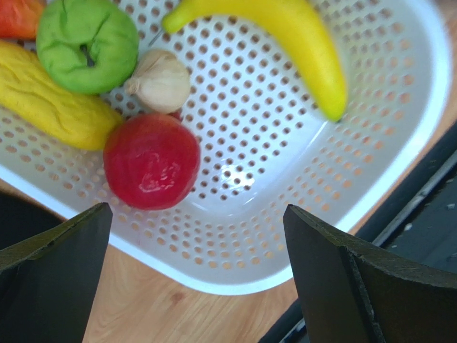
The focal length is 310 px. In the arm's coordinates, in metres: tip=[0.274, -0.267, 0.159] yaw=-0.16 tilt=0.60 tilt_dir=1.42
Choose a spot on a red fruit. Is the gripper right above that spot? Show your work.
Red fruit: at (152, 161)
Where the gripper would land: (199, 167)
Error right in the picture ≈ -0.034 m
Error up in the picture ≈ 0.008 m
Picture right, in the arm's axes = (cos(yaw), sin(yaw)) = (cos(-0.16), sin(-0.16)) = (0.987, -0.159)
Picture up, in the arm's axes = (-sin(yaw), cos(yaw)) = (0.159, 0.987)
Move = error right · picture right + error up · picture up = -0.034 · (0.987, -0.159) + 0.008 · (0.159, 0.987) = (-0.032, 0.013) m
Goal = tip + move = (0.274, -0.267) + (-0.032, 0.013) = (0.242, -0.254) m
Length of the move = √((-0.032)² + 0.013²) = 0.035 m
Lined up (within 0.02 m)? 0.035 ≥ 0.02, so no
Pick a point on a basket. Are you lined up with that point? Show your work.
Basket: at (391, 165)
Where the gripper would land: (199, 167)
Error right in the picture ≈ 0.127 m
Error up in the picture ≈ 0.010 m
Picture right, in the arm's axes = (cos(yaw), sin(yaw)) = (cos(-0.16), sin(-0.16)) = (0.987, -0.159)
Picture up, in the arm's axes = (-sin(yaw), cos(yaw)) = (0.159, 0.987)
Move = error right · picture right + error up · picture up = 0.127 · (0.987, -0.159) + 0.010 · (0.159, 0.987) = (0.127, -0.010) m
Goal = tip + move = (0.274, -0.267) + (0.127, -0.010) = (0.401, -0.277) m
Length of the move = √(0.127² + (-0.010)²) = 0.127 m
Lined up (within 0.02 m)? 0.127 ≥ 0.02, so no
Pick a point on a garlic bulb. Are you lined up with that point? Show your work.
Garlic bulb: at (160, 81)
Where the gripper would land: (199, 167)
Error right in the picture ≈ -0.029 m
Error up in the picture ≈ 0.062 m
Picture right, in the arm's axes = (cos(yaw), sin(yaw)) = (cos(-0.16), sin(-0.16)) = (0.987, -0.159)
Picture up, in the arm's axes = (-sin(yaw), cos(yaw)) = (0.159, 0.987)
Move = error right · picture right + error up · picture up = -0.029 · (0.987, -0.159) + 0.062 · (0.159, 0.987) = (-0.019, 0.066) m
Goal = tip + move = (0.274, -0.267) + (-0.019, 0.066) = (0.255, -0.201) m
Length of the move = √((-0.019)² + 0.066²) = 0.069 m
Lined up (within 0.02 m)? 0.069 ≥ 0.02, so no
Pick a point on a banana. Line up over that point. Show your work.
Banana: at (297, 43)
Where the gripper would land: (199, 167)
Error right in the picture ≈ 0.071 m
Error up in the picture ≈ 0.091 m
Picture right, in the arm's axes = (cos(yaw), sin(yaw)) = (cos(-0.16), sin(-0.16)) = (0.987, -0.159)
Picture up, in the arm's axes = (-sin(yaw), cos(yaw)) = (0.159, 0.987)
Move = error right · picture right + error up · picture up = 0.071 · (0.987, -0.159) + 0.091 · (0.159, 0.987) = (0.085, 0.079) m
Goal = tip + move = (0.274, -0.267) + (0.085, 0.079) = (0.359, -0.188) m
Length of the move = √(0.085² + 0.079²) = 0.116 m
Lined up before moving (within 0.02 m)? 0.116 ≥ 0.02, so no
